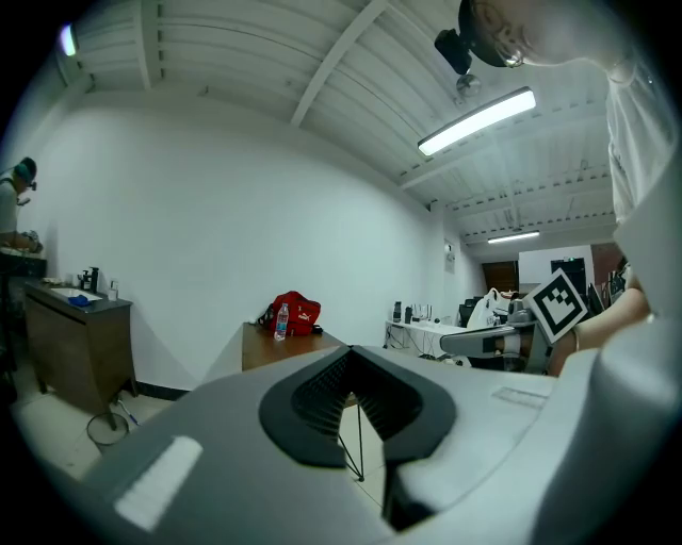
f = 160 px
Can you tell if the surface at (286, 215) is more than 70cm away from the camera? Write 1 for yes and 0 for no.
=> 1
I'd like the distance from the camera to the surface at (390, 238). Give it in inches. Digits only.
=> 77.1
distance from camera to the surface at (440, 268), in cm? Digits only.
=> 238.3
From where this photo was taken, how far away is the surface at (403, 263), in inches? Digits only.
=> 81.9
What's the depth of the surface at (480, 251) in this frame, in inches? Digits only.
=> 150.7
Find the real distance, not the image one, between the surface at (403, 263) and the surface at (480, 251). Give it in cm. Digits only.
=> 364.4
